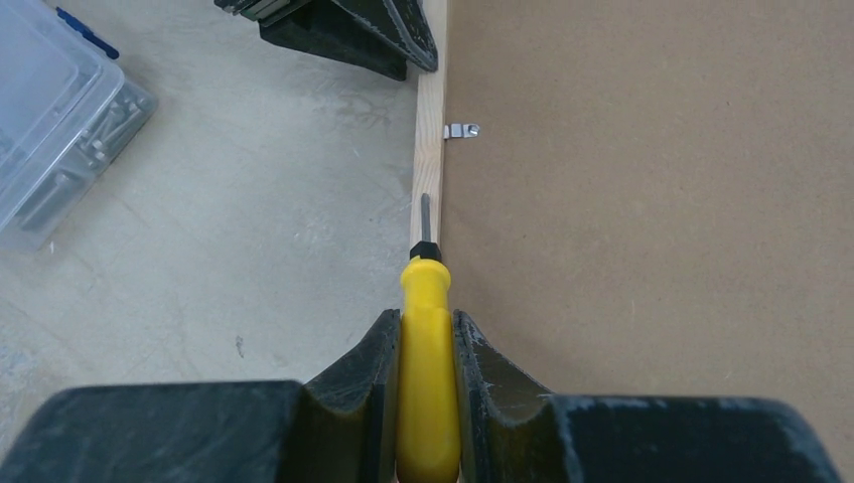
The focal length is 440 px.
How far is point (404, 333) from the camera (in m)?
0.124
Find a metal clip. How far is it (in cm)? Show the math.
Location: (454, 130)
Edge pixels: (445, 132), (480, 129)
Size in the image = sqrt((480 - 445)^2 + (132 - 129)^2) = 35 px
True size ≈ 1.9 cm
Depth = focal length * true size / size in the image = 440 * 1.9 / 35 = 23.9 cm
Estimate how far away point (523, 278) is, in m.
0.228
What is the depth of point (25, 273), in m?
0.276
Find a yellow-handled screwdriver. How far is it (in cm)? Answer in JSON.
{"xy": [428, 412], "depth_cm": 10.5}
